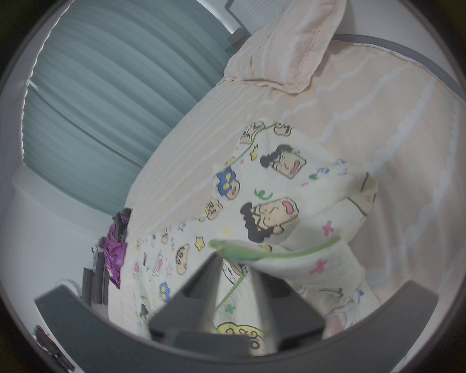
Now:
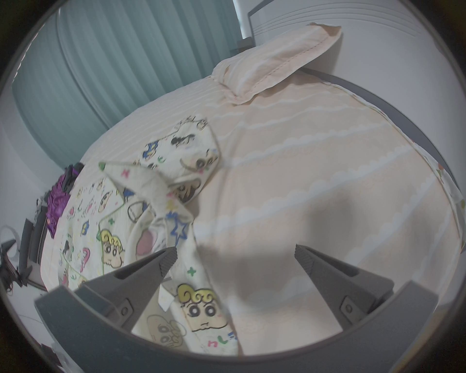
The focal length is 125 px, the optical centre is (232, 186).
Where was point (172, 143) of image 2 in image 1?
[264, 165]
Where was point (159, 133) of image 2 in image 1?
[214, 155]
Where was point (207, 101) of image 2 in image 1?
[252, 101]
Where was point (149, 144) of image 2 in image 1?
[219, 174]
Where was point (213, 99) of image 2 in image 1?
[257, 97]
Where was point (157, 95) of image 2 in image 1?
[177, 119]
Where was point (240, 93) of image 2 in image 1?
[289, 80]
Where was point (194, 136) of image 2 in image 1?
[289, 147]
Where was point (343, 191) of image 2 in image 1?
out of view
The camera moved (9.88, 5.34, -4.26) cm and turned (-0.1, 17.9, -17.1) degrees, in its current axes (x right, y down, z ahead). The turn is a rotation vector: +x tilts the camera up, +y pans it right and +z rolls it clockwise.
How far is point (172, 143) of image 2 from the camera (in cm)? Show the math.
In image 1: (264, 165)
Lens distortion: too large to triangulate
Estimated depth ≈ 19.0 cm
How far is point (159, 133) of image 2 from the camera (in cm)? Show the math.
In image 1: (214, 155)
Lens distortion: too large to triangulate
Estimated depth ≈ 28.7 cm
